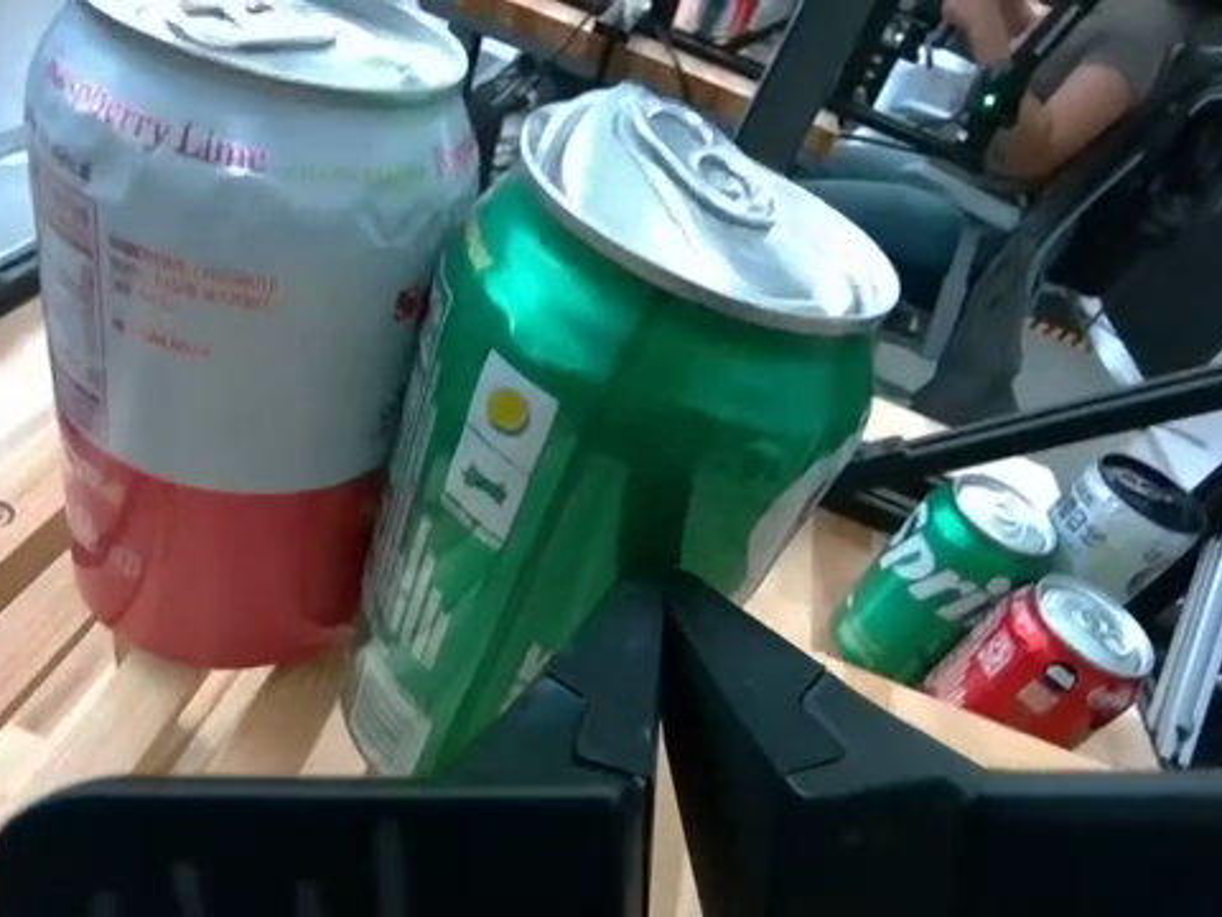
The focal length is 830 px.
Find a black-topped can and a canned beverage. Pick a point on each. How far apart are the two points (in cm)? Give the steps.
Black-topped can: pixel (1126, 518), depth ≈ 39.5 cm
Canned beverage: pixel (973, 546), depth ≈ 40.1 cm
Difference across the image ≈ 7.4 cm
Depth difference = 40.1 − 39.5 = 0.6 cm
Straight-line distance = √(difference across the image² + depth difference²) = √(7.4² + 0.6²) = 7.4 cm
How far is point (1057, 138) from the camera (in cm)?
148.9
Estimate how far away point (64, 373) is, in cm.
12.7
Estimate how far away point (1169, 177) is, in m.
1.651
